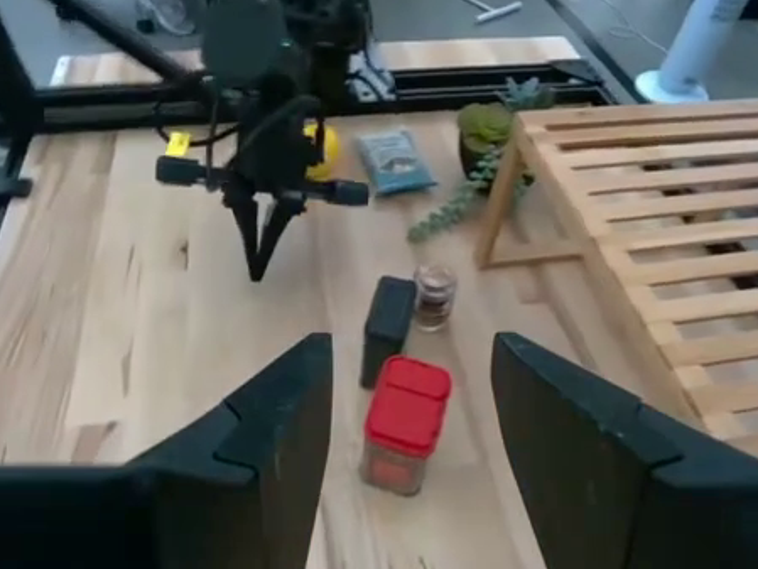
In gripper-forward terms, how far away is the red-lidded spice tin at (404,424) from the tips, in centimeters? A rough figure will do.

19 cm ahead.

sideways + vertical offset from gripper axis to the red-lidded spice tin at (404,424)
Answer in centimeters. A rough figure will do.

Shift 1 cm right and 16 cm down.

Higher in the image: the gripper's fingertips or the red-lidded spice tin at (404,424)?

In the image, the gripper's fingertips appear higher than the red-lidded spice tin at (404,424).

